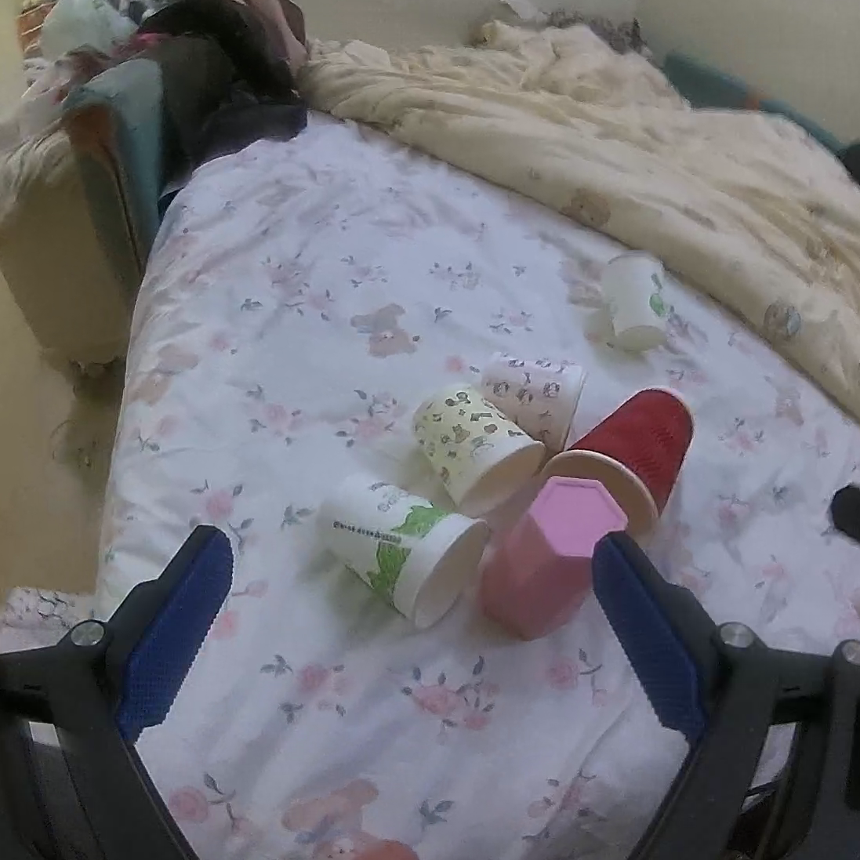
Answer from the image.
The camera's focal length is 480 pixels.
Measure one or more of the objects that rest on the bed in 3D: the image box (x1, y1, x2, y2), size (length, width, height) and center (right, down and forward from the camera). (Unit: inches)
white patterned paper cup: [319, 474, 488, 629], [3.5, 2.4, 2.5], [-0.8, 2.6, 10.4] in

